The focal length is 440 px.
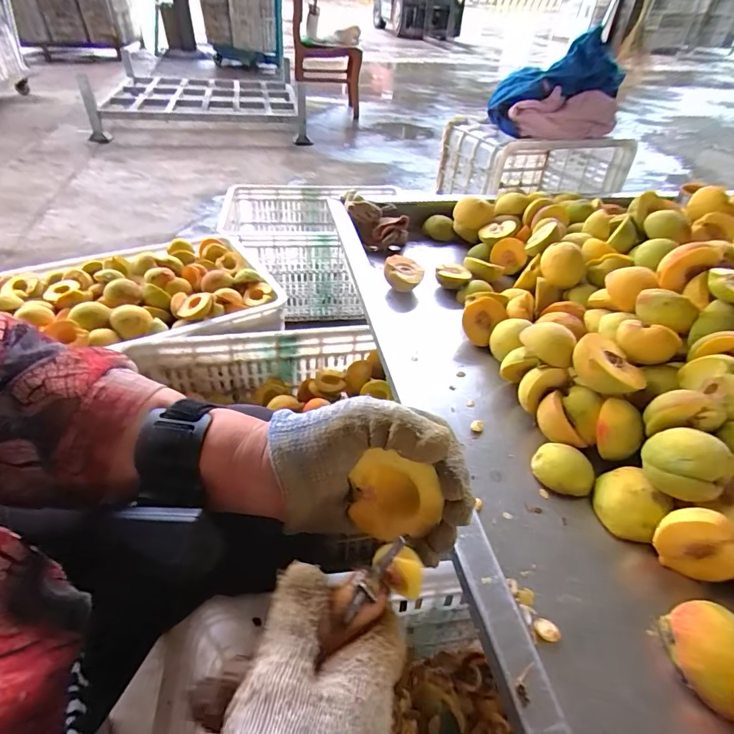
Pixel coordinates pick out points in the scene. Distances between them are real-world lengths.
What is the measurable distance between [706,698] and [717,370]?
0.254 metres

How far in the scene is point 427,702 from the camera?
52.7 cm

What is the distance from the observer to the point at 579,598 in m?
0.339

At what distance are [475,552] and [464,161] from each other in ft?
3.230

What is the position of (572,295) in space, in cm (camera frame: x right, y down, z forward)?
(28.5, -10.0, 60.9)

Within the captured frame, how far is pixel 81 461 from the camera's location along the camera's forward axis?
249mm

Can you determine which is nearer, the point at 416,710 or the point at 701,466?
the point at 701,466

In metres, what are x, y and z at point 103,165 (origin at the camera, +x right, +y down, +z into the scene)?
(-1.301, -0.992, 2.163)

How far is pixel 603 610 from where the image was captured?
0.333 metres

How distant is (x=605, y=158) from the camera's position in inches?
40.47

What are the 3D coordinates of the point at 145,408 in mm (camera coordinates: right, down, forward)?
(-128, 24, 254)

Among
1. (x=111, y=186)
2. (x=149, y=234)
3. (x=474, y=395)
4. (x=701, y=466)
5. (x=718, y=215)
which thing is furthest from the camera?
(x=111, y=186)

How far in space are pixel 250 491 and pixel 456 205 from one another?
68.5cm

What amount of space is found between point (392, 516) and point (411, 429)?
58 mm

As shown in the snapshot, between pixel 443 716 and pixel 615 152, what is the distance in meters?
1.116

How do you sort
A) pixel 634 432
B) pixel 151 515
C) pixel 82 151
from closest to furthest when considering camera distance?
pixel 151 515 < pixel 634 432 < pixel 82 151

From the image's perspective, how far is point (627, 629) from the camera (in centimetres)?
32.5

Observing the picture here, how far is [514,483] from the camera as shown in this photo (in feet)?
1.363

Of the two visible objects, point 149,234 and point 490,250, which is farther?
point 149,234

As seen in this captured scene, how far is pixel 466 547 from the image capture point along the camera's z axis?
0.308 m

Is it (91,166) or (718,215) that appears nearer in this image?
(718,215)

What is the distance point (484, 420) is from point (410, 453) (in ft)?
0.880

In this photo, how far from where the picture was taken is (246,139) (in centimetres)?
255.8
